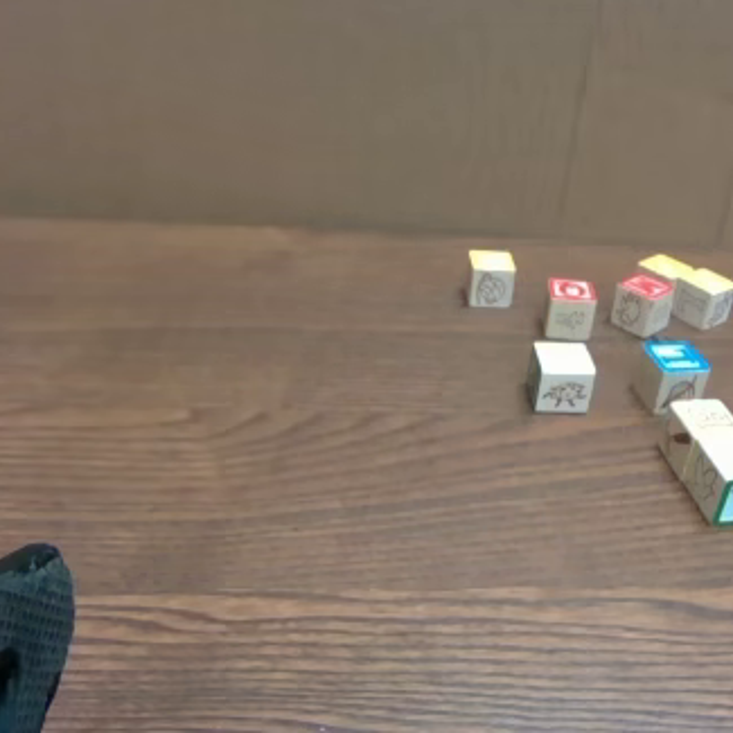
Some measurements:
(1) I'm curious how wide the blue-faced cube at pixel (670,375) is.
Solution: 1.6 in
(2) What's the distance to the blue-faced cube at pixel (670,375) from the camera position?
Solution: 16.0 in
